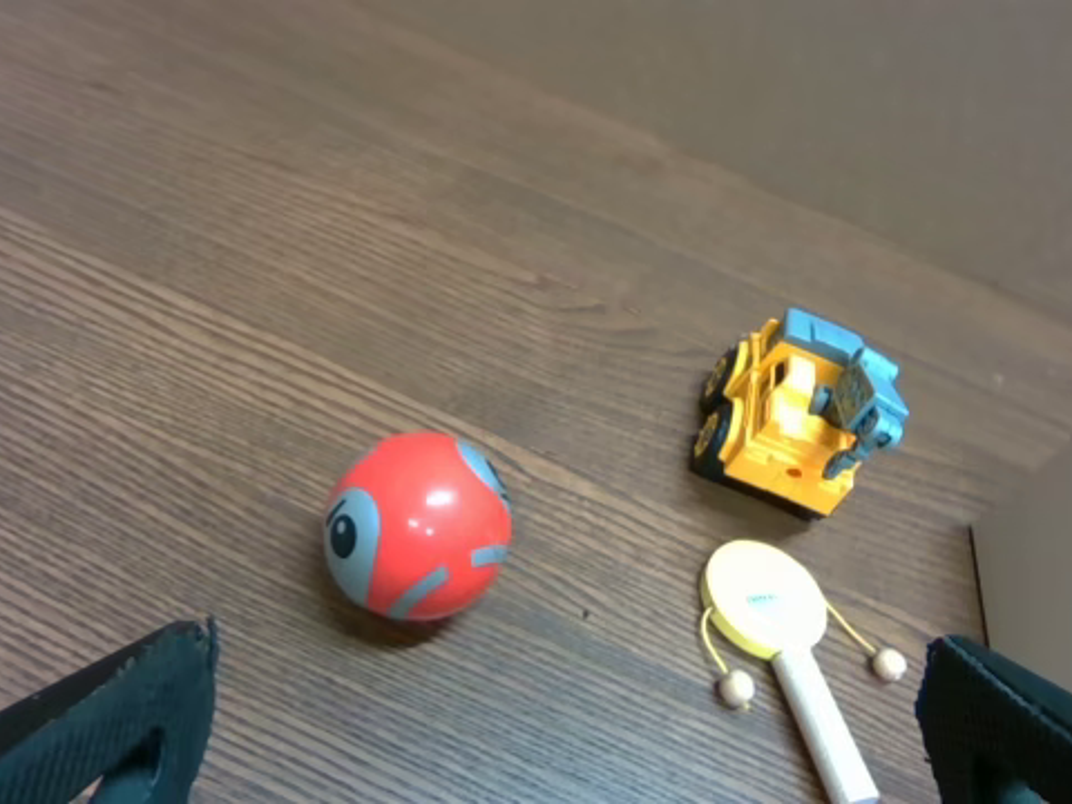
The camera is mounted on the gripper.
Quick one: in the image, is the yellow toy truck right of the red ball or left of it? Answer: right
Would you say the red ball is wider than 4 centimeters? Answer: yes
